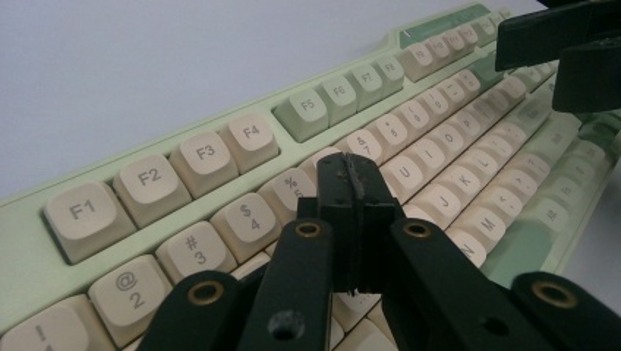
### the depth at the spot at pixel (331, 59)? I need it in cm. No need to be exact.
22 centimeters

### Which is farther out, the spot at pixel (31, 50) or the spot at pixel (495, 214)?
the spot at pixel (31, 50)

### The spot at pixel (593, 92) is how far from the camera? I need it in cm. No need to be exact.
11 centimeters

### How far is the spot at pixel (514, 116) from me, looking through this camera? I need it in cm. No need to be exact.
18 centimeters

